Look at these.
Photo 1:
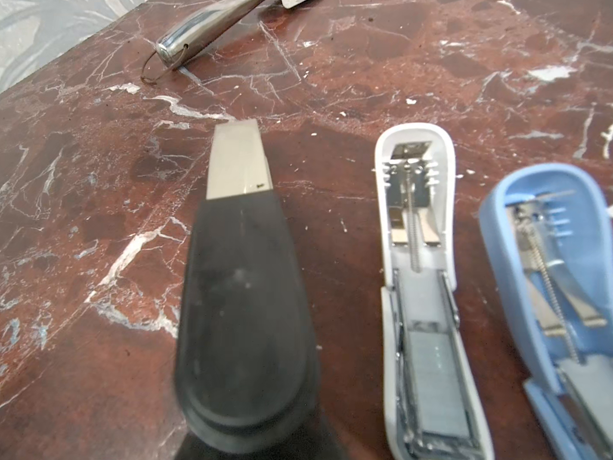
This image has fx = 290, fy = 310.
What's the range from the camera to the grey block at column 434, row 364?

Around 10.1 cm

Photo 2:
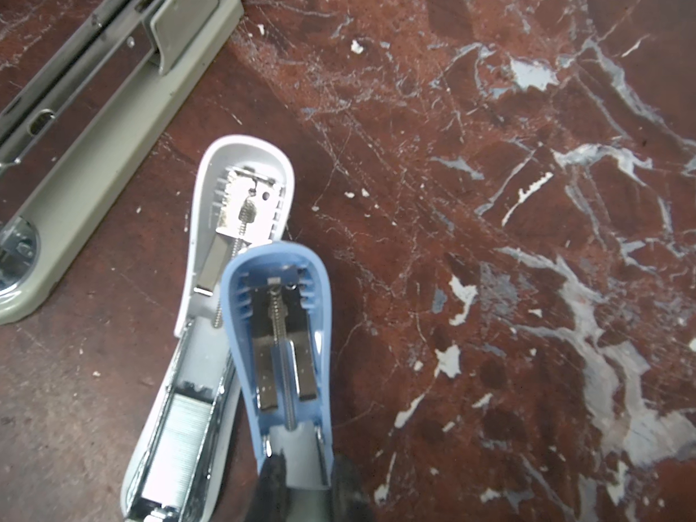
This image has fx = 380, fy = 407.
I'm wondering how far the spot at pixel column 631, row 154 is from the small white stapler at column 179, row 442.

Around 20.3 cm

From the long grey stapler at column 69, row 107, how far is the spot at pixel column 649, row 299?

Around 21.6 cm

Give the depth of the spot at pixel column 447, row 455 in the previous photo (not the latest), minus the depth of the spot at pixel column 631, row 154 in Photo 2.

-8.6 cm

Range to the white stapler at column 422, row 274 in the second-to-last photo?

Around 11.7 cm

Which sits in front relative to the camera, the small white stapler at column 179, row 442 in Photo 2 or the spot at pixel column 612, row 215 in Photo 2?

The small white stapler at column 179, row 442 in Photo 2

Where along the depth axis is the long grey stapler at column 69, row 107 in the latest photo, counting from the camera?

Around 11.1 cm

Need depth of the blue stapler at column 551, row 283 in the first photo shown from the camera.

Around 10.5 cm

